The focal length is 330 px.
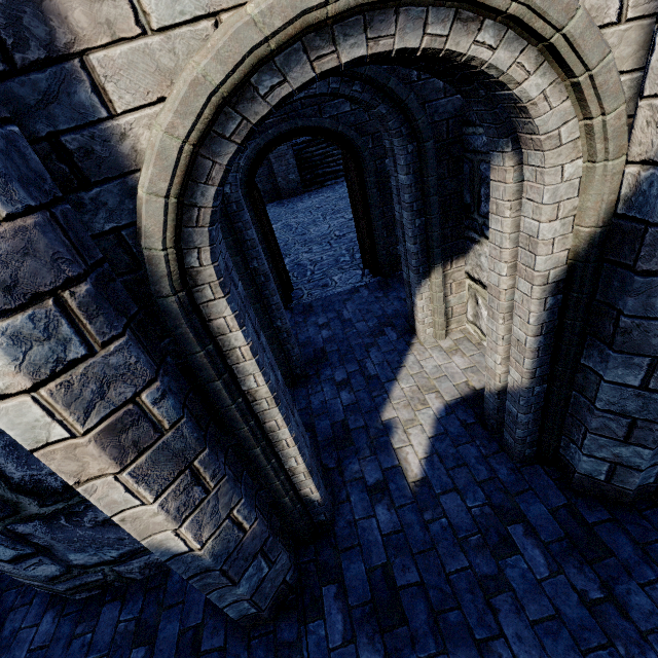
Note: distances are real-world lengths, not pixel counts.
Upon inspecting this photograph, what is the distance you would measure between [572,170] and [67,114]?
216 centimetres

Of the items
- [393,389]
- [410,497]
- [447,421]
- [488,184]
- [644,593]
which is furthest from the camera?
[393,389]

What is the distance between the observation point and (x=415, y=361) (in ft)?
14.1

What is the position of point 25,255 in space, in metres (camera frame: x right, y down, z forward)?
(-0.95, -0.23, 1.03)

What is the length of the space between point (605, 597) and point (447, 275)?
10.3 ft

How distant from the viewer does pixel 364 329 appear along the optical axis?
5.17 m

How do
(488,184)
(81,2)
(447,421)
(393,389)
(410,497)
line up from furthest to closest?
(393,389), (447,421), (488,184), (410,497), (81,2)

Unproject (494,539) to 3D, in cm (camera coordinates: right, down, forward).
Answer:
(126, 160, 251)

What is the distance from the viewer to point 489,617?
217 cm

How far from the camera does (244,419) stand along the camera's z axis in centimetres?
193

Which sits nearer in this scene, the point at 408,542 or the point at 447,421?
the point at 408,542

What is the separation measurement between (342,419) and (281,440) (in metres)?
1.68

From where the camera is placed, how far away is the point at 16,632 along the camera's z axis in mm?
2787

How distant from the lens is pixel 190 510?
1.67 meters

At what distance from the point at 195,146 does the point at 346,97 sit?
2.33 m

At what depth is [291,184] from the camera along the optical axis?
1470cm

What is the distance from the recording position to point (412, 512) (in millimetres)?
2807

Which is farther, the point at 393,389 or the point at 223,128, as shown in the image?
the point at 393,389

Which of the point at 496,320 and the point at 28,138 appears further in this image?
the point at 496,320

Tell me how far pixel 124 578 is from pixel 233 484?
1.99 metres

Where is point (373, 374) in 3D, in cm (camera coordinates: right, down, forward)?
(58, 60, 429)

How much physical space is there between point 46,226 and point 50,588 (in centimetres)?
344

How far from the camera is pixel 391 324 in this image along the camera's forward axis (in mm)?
5109
